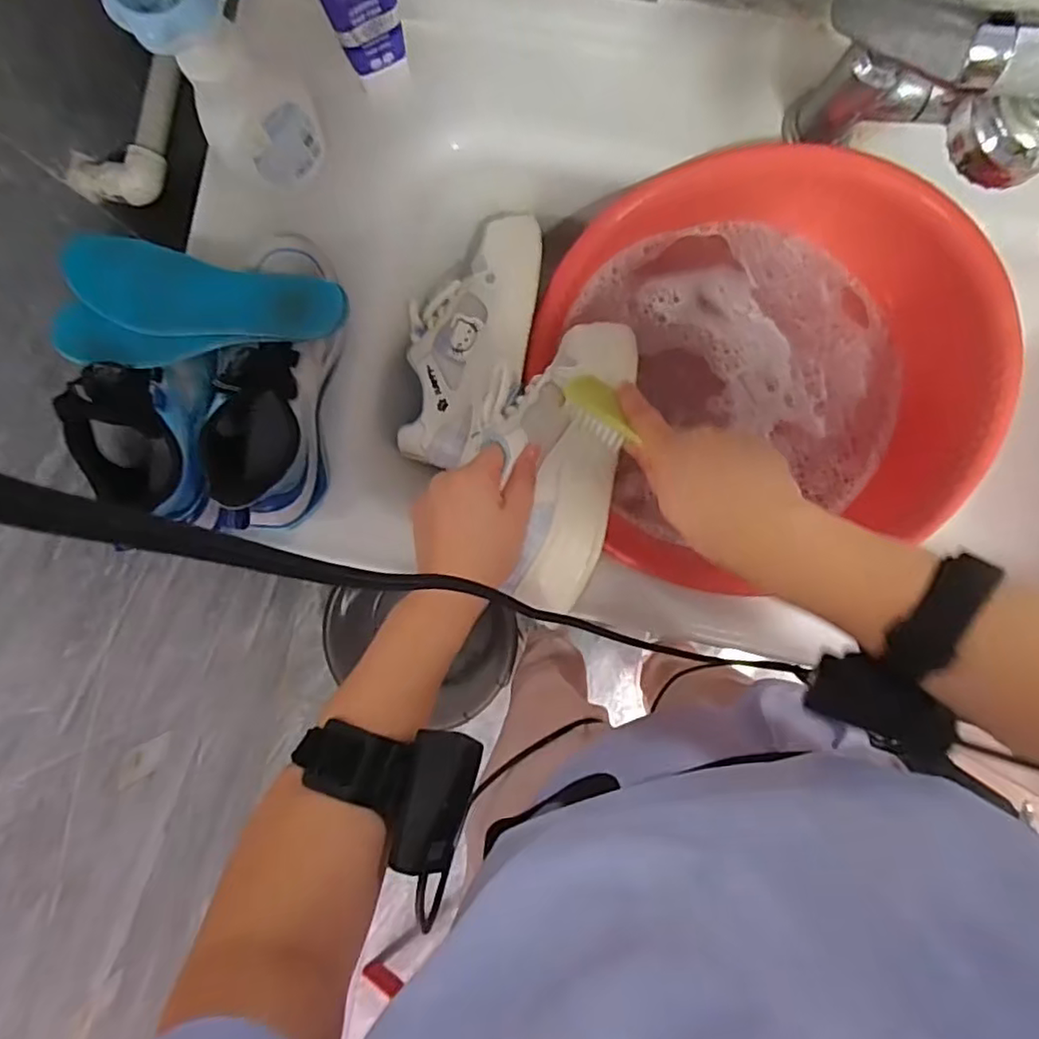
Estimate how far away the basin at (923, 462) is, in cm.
51.1
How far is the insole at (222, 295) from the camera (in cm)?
46.5
